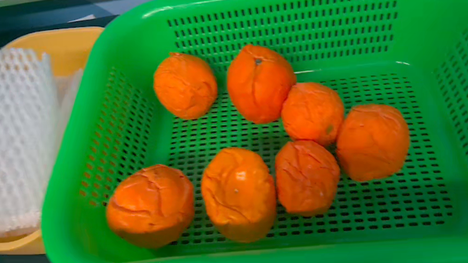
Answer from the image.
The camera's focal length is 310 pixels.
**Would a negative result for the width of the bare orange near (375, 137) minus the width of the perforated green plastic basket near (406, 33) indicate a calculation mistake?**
no

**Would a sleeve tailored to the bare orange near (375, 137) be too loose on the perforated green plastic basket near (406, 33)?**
no

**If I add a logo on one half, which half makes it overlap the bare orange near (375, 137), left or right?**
right

